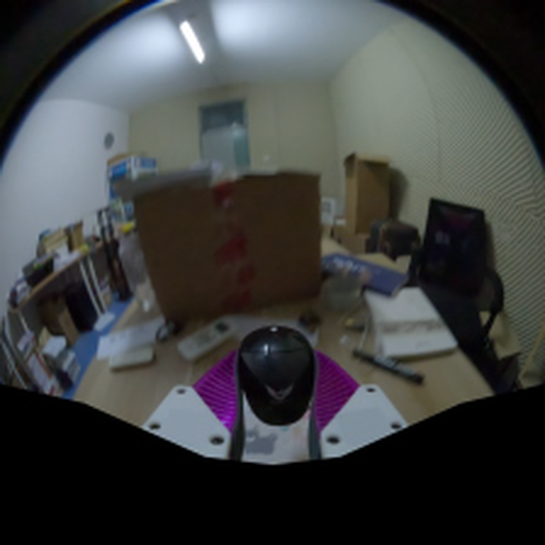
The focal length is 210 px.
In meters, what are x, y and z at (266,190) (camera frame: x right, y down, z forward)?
(-0.013, -0.168, 0.421)

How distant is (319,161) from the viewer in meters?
3.381

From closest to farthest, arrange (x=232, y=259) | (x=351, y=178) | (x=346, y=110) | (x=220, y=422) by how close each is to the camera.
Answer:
(x=220, y=422) < (x=232, y=259) < (x=351, y=178) < (x=346, y=110)

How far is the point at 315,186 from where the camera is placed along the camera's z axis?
443mm

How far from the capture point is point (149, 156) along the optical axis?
10.180 feet

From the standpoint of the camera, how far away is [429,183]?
132.5cm

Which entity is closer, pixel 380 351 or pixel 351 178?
pixel 380 351

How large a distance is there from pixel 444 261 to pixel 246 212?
4.049ft

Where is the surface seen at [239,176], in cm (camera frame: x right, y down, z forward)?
(-6.8, -19.5, 40.0)

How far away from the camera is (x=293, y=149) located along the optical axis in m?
3.280

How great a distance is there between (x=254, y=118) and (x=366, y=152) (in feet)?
6.727

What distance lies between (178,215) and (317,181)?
308 millimetres

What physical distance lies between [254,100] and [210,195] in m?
3.826

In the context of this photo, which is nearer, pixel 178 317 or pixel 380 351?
pixel 380 351

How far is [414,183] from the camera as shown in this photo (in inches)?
60.22

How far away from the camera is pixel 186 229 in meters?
0.409

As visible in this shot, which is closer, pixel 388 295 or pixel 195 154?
pixel 388 295

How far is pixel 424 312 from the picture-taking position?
402 mm

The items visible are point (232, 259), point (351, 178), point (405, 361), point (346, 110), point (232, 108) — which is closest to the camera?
point (405, 361)

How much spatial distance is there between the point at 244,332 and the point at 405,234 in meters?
1.662

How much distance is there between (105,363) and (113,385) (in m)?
0.085

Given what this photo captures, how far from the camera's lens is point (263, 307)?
0.530m

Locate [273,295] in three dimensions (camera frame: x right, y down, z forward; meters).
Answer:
(0.002, 0.058, 0.523)
